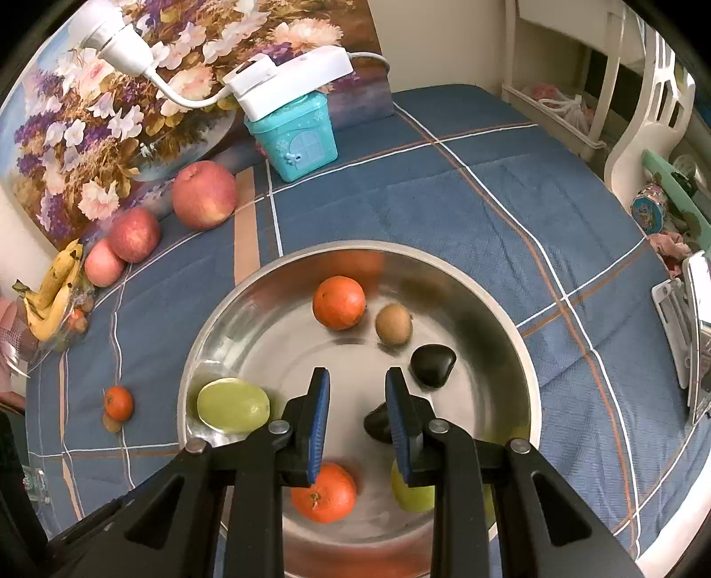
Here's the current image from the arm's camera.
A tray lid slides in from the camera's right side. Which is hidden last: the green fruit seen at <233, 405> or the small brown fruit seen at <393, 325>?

the green fruit

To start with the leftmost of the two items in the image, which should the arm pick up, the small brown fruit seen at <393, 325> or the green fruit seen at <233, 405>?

the green fruit

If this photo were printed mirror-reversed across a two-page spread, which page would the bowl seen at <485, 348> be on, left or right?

left

